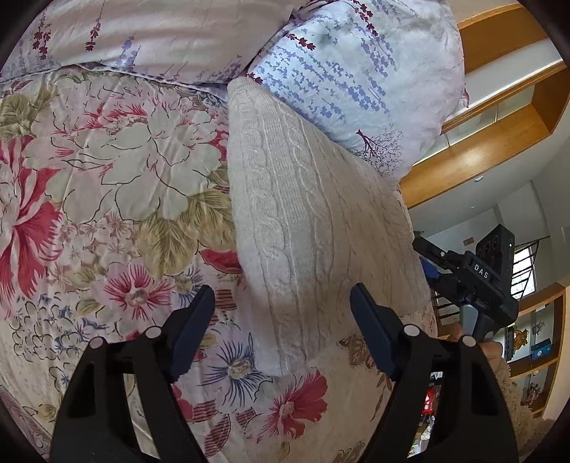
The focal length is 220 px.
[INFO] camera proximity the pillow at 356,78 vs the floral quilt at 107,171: The floral quilt
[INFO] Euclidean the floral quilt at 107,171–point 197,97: 5.0 inches
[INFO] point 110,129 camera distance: 4.3 inches
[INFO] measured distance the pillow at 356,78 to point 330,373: 12.0 inches
